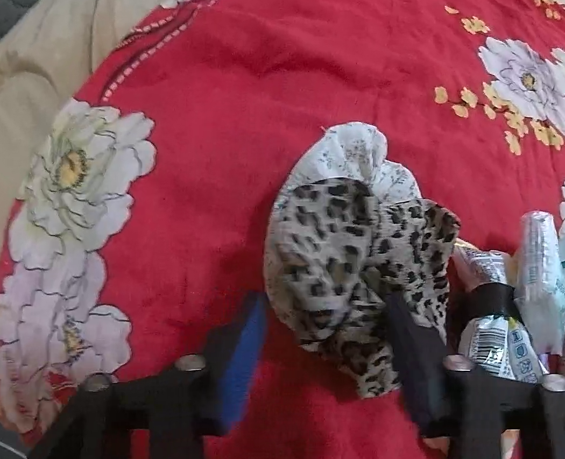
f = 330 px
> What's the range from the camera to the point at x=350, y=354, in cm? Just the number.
12.1
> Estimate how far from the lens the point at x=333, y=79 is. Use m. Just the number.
0.221
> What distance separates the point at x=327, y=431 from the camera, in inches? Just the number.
5.4
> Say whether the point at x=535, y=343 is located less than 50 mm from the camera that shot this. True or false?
false
